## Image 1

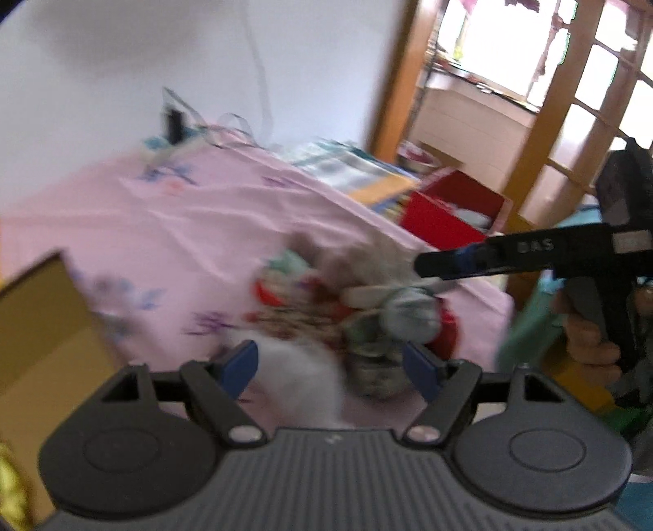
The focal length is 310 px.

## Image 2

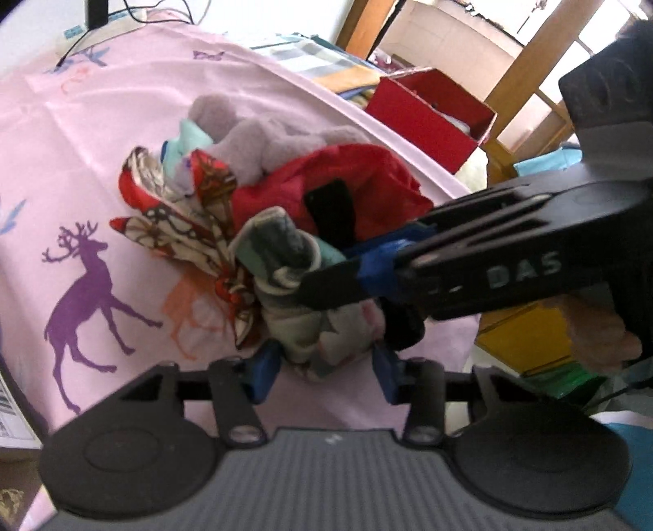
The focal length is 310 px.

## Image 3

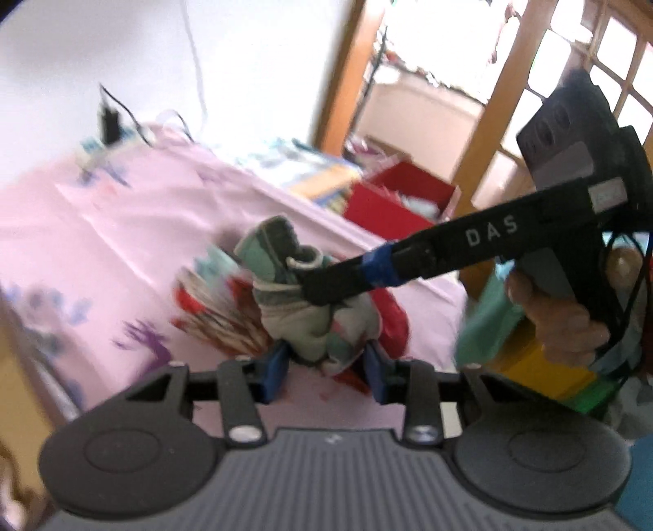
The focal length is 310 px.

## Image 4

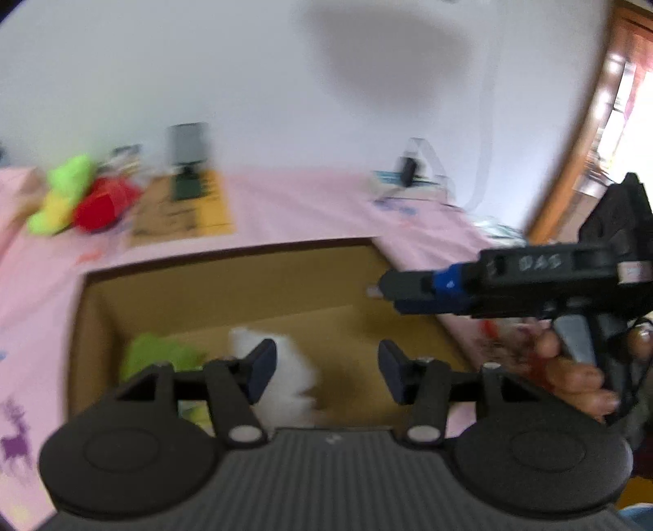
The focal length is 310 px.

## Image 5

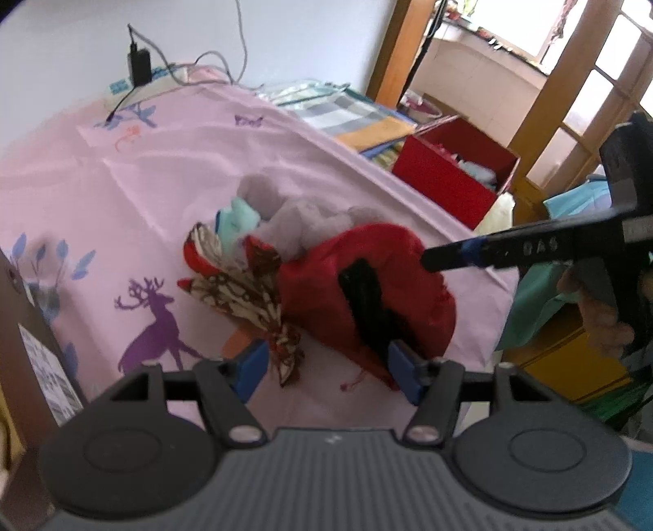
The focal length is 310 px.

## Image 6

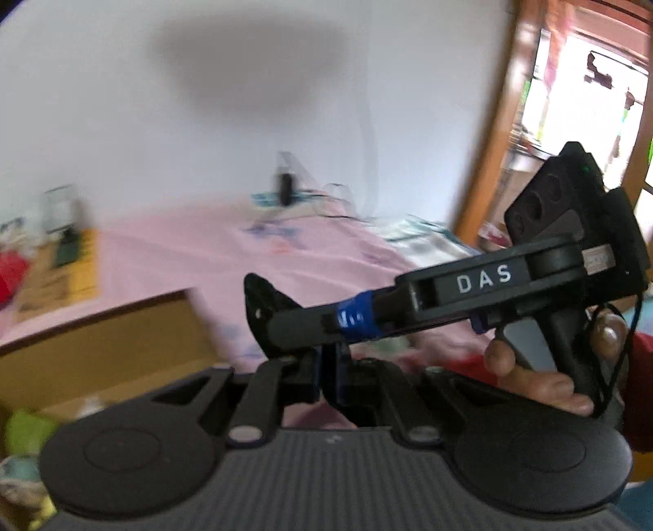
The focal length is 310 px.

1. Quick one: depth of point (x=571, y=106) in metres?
~1.444 m
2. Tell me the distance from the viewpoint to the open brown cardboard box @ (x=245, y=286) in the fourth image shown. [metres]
~0.309 m
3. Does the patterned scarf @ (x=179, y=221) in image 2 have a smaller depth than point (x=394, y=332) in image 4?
yes
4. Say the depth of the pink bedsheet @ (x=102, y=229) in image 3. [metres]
~0.318 m
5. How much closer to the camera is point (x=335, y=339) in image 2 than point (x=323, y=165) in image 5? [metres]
0.229 m
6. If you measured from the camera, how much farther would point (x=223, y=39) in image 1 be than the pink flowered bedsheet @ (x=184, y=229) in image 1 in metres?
~0.148 m
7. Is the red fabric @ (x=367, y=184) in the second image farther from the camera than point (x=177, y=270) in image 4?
no
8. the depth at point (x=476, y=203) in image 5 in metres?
~0.465 m
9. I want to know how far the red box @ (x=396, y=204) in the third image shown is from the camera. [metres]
~0.554 m
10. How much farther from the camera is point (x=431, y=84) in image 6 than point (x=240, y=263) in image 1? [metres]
0.497 m
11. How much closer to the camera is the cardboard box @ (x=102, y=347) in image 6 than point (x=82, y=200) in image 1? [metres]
0.145 m
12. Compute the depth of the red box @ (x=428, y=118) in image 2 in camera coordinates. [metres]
~0.414 m
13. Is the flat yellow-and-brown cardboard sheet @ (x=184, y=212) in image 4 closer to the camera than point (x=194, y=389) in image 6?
no
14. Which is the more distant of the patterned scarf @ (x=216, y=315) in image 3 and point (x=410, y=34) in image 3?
point (x=410, y=34) in image 3
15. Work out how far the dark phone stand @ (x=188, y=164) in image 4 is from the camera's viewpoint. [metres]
~0.503 m
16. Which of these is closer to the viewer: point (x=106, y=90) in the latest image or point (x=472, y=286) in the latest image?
point (x=472, y=286) in the latest image
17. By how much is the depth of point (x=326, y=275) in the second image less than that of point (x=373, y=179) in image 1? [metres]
0.658 m
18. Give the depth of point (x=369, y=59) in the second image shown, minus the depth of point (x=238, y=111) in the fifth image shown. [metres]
1.059 m
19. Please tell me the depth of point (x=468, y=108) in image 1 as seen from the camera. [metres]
~1.929 m
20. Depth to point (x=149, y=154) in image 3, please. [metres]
~0.478 m
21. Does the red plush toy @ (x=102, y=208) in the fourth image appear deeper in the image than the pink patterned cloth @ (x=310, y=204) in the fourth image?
no
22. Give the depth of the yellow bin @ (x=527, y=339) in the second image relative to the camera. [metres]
~0.992 m
